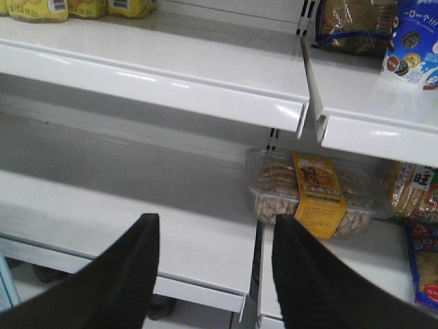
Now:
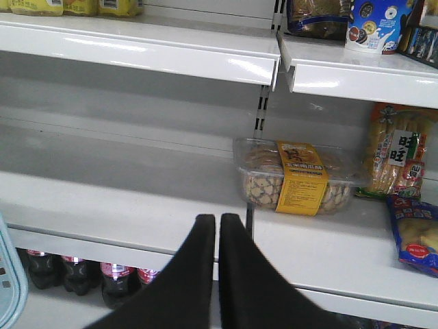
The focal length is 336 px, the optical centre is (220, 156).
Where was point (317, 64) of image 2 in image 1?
[352, 117]
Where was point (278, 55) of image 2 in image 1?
[307, 97]
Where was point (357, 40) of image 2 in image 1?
[396, 71]
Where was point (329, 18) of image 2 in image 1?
[364, 34]
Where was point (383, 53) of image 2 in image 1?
[425, 88]
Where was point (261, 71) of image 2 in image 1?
[288, 115]
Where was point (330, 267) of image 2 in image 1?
hidden
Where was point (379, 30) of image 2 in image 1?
[423, 64]
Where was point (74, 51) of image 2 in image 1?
[78, 79]
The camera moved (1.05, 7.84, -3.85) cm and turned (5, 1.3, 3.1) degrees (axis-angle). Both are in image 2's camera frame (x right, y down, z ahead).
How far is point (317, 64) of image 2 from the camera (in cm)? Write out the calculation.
Match in image 1: (352, 117)
Lens distortion: small
Without the rotation = (352, 117) rotated by (-5, -1.3, -3.1) degrees = (341, 140)
Disparity in y = 140 - 64 = 76 px
Pixels from centre = 140 - 156 = -16 px
Depth = (focal length × move down - pixels from centre × move ahead) / disparity = (336 × 7.84 - (-16) × (-3.85)) / 76 = (2634.24 - 61.6) / 76 = 2572.64 / 76 = 33.9 cm
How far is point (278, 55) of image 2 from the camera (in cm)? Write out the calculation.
Match in image 1: (307, 97)
Lens distortion: small
Without the rotation = (307, 97) rotated by (-5, -1.3, -3.1) degrees = (295, 123)
Disparity in y = 123 - 55 = 68 px
Pixels from centre = 123 - 156 = -33 px
Depth = (focal length × move down - pixels from centre × move ahead) / disparity = (336 × 7.84 - (-33) × (-3.85)) / 68 = (2634.24 - 127.05) / 68 = 2507.19 / 68 = 36.9 cm
